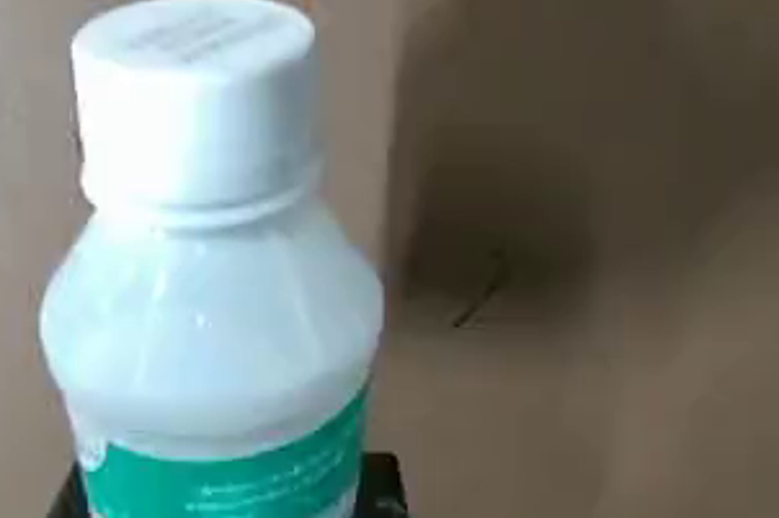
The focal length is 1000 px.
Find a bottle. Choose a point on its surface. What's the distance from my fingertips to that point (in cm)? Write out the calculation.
Where the fingertips would meet: pixel (242, 495), depth ≈ 15.6 cm
Bottle: pixel (210, 307), depth ≈ 11.1 cm
Forward = object depth - fingertip depth = 11.1 - 15.6 = -4.5 cm
Right of the fingertips ≈ -0.1 cm
Down from the fingertips ≈ -3.7 cm
Distance = √(forward² + right² + down²) = √((-4.5)² + (-0.1)² + (-3.7)²) = 5.8 cm
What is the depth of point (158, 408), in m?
0.112
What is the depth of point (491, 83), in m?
0.180
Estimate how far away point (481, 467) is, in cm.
21.7
